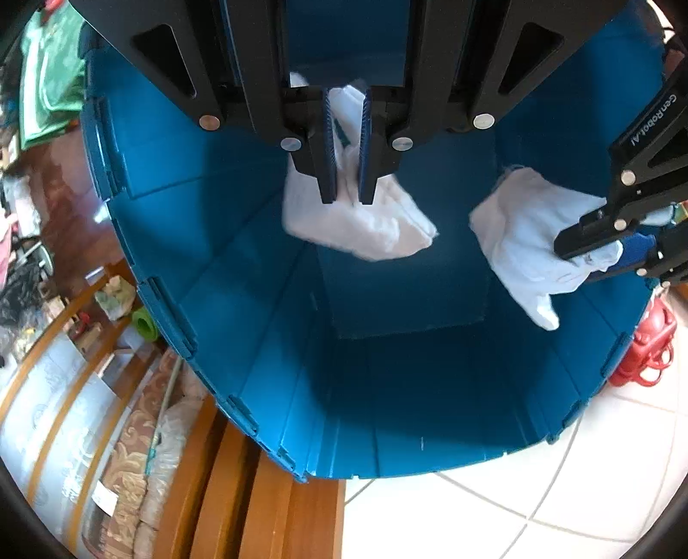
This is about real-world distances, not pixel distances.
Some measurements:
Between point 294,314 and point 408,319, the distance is 24.6 cm.
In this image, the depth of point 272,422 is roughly 23.7 cm.
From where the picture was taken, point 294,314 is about 32.9 cm away.
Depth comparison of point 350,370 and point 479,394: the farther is point 350,370.
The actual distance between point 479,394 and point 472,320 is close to 16.6 cm.
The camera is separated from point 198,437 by 56.8 cm.
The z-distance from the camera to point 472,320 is 48.5 cm.
